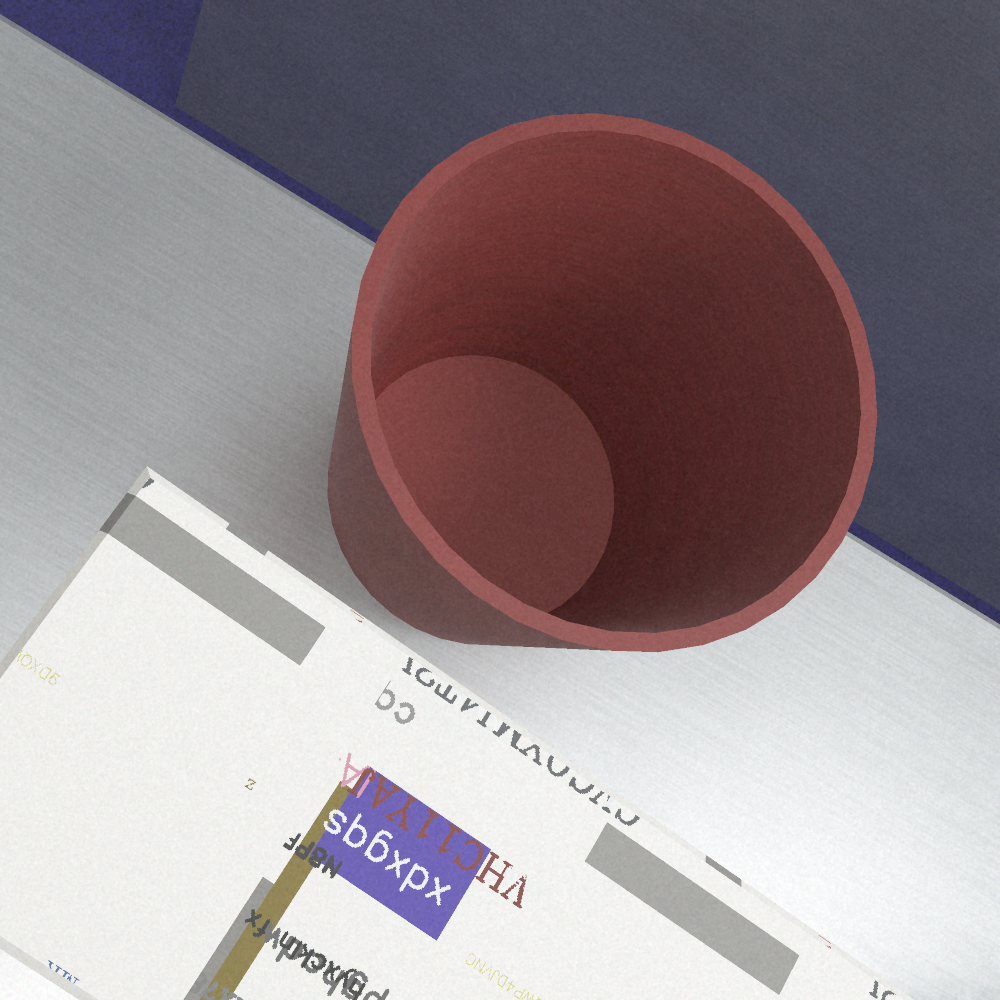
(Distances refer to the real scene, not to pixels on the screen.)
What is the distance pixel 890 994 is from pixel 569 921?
31 millimetres

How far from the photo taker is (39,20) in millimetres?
1017

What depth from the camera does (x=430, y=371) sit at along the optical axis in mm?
351

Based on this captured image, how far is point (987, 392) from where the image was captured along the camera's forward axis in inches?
35.25

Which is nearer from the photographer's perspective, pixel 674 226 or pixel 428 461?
pixel 674 226

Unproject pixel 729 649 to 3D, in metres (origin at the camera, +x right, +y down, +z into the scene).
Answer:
(0.048, 0.031, 0.361)

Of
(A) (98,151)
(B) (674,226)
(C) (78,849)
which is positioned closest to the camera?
(C) (78,849)

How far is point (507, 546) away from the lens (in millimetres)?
348

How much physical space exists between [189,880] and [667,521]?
0.205 meters

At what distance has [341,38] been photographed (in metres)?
0.882

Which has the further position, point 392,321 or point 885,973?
point 885,973

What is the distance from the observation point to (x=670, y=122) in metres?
0.815

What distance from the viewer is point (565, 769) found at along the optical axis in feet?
0.494

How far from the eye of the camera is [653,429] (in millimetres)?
342

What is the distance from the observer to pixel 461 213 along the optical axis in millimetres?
292

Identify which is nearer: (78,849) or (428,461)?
(78,849)

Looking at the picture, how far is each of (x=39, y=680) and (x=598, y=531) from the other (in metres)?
0.223

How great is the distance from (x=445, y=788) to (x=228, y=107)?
903mm

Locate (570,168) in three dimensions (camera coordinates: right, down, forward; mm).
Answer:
(12, -56, 293)

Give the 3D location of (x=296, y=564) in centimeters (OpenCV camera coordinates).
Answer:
(-4.0, 1.3, 33.8)

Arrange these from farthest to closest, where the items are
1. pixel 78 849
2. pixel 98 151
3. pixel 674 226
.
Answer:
1. pixel 98 151
2. pixel 674 226
3. pixel 78 849

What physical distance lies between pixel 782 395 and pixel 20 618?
14.5 centimetres
